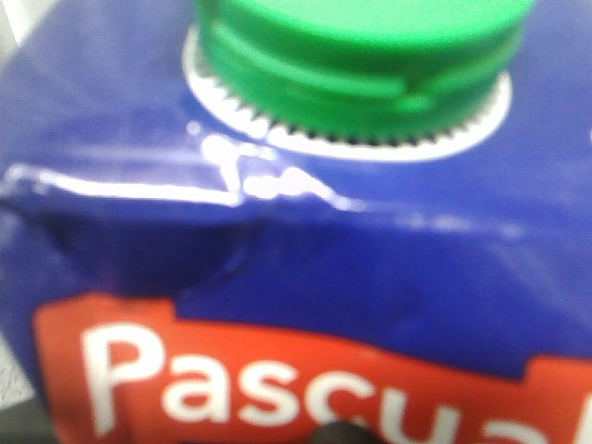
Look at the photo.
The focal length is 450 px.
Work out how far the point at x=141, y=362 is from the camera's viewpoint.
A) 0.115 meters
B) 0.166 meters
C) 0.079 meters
C
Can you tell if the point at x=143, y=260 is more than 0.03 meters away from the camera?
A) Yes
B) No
A
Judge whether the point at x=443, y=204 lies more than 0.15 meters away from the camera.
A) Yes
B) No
B
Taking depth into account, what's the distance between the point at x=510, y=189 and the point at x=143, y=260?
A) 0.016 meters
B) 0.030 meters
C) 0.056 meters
C
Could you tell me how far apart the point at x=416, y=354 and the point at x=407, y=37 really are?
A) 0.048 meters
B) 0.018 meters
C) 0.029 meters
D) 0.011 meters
A
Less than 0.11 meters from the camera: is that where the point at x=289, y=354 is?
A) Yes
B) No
A
